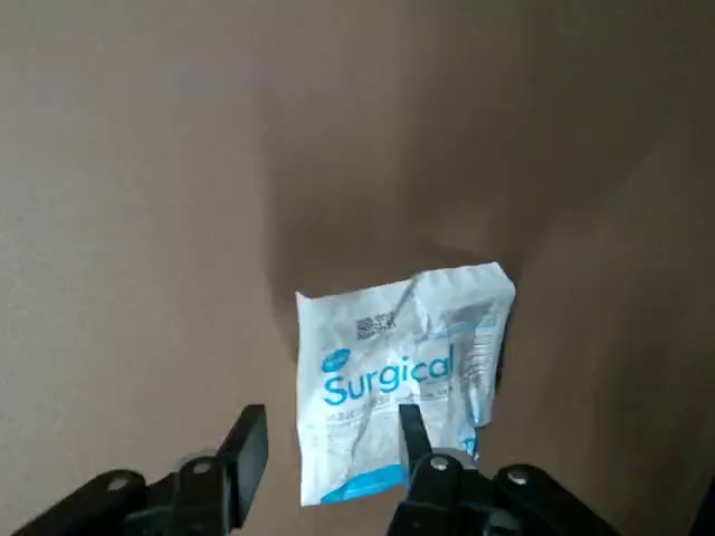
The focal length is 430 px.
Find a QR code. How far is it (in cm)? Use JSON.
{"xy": [371, 326], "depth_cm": 17.8}
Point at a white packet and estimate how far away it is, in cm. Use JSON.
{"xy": [418, 340], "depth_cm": 18.6}
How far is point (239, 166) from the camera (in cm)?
14.3
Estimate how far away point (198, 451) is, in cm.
18.2
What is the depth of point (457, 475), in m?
0.10
